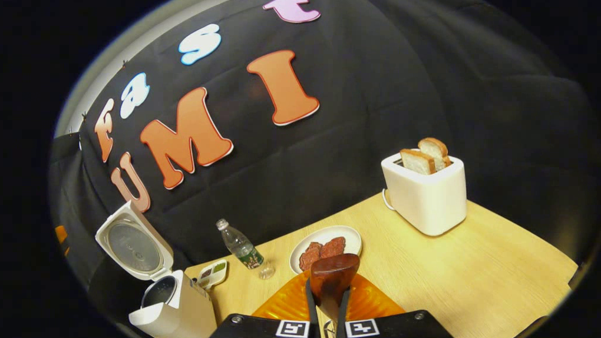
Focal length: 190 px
| the white rounded toaster near <426, 196> to the small compartmented dish near <213, 274> straight line | 735 mm |
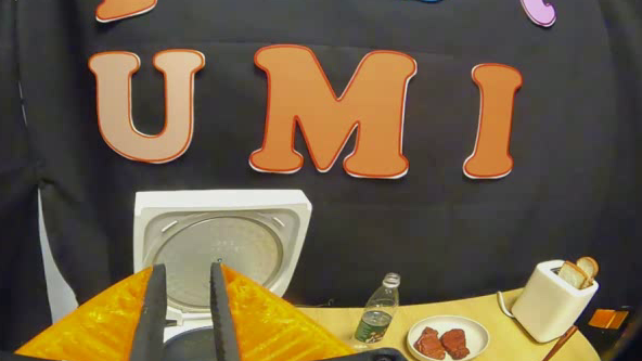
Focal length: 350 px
| point <120, 2> to point <319, 286> straight line | 955 mm |
